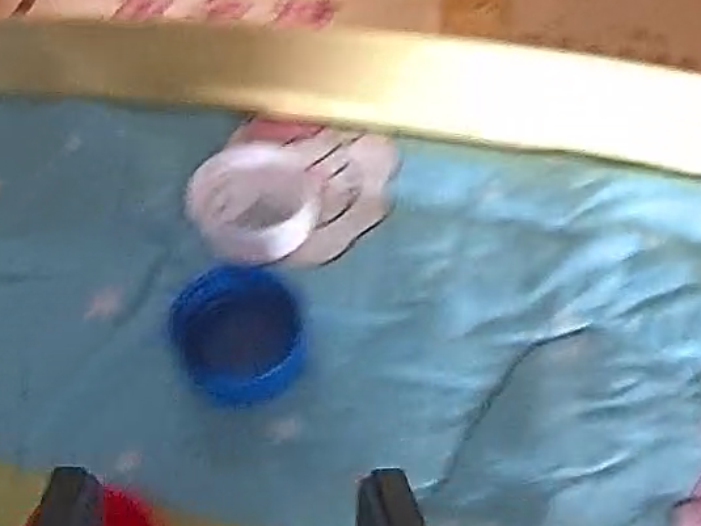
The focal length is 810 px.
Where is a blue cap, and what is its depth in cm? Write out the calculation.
Position in the image: (239, 332)
Endpoints: (214, 269), (266, 399)
Span in pixels = √((266 - 214)² + (399 - 269)²) = 140 px
Real span ≈ 3.2 cm
Distance = focal length × real span / span in pixels = 810 × 3.2 / 140 = 18.5 cm
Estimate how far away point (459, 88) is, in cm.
19.3
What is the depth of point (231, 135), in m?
0.219
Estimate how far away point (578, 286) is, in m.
0.174
